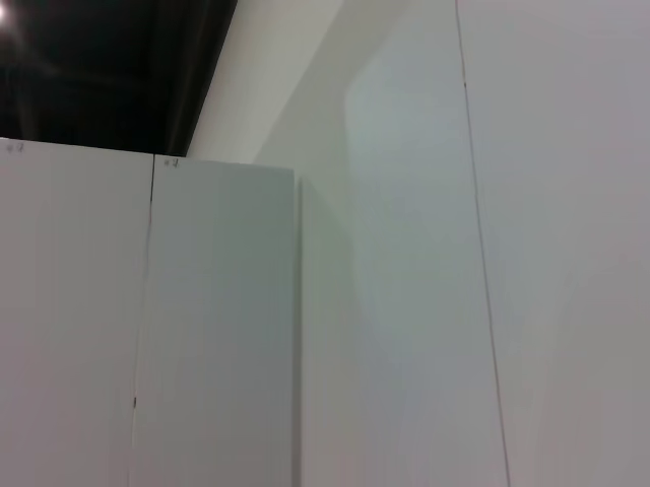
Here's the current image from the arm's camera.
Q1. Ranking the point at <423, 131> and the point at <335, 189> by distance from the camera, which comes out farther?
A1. The point at <335, 189>

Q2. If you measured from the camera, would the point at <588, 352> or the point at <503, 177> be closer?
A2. The point at <588, 352>

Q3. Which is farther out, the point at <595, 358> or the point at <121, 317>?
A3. The point at <121, 317>

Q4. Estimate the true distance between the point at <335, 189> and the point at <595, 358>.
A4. 74.2 centimeters

